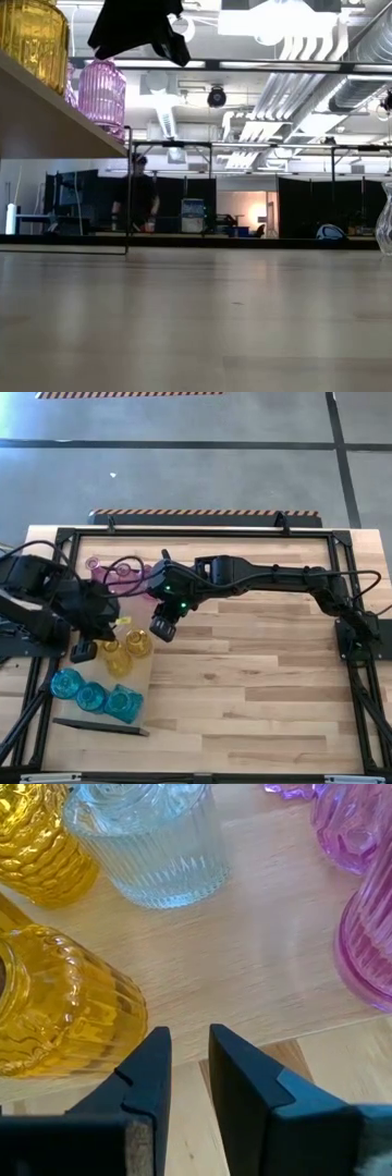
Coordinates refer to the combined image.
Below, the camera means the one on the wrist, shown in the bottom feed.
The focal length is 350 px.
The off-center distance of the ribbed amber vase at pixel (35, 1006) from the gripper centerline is 50 mm to the left.
